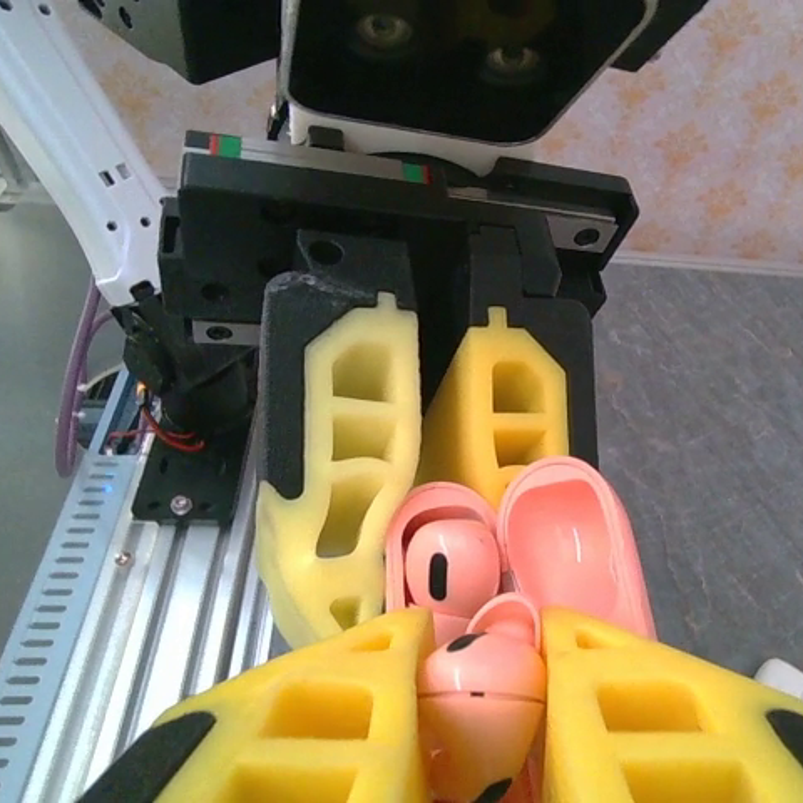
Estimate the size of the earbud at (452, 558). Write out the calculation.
Actual span ≈ 1.5 cm
Edge pixels: (452, 519), (452, 614)
Span in the image = 614 - 519 = 95 px
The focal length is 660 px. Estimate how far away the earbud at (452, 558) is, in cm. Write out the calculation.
Depth = focal length × actual span / span in the image = 660 × 1.5 / 95 = 10.4 cm
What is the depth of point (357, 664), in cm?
7.3
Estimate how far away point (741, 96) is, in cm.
66.9
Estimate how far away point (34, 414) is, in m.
0.512
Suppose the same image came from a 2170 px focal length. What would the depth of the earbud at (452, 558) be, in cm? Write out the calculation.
Depth = focal length × actual span / span in the image = 2170 × 1.5 / 95 = 34.3 cm
